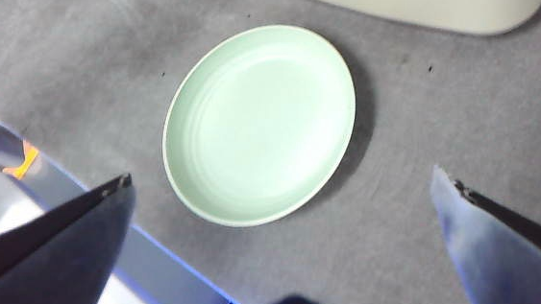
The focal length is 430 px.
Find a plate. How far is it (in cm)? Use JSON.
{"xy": [259, 125], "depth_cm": 42.4}
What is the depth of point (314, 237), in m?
0.363
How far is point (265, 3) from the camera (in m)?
0.496
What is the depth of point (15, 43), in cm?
65.1
